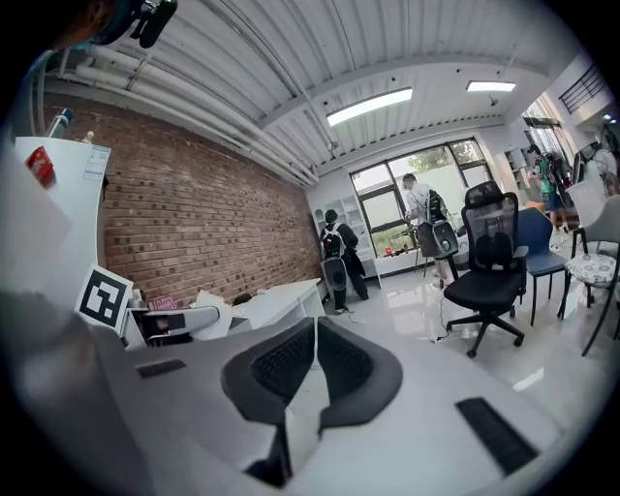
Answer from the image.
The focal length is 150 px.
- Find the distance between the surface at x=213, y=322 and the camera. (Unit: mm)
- 175 millimeters from the camera.
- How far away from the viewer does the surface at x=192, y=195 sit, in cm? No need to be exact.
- Close to 99 centimeters.
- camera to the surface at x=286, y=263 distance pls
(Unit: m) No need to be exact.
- Maybe 2.00 meters.
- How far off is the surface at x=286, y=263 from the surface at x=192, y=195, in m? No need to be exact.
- Somewhere around 1.38 meters.
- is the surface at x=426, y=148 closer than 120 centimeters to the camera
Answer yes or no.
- No
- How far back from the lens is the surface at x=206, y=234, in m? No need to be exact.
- I'd estimate 1.06 meters.
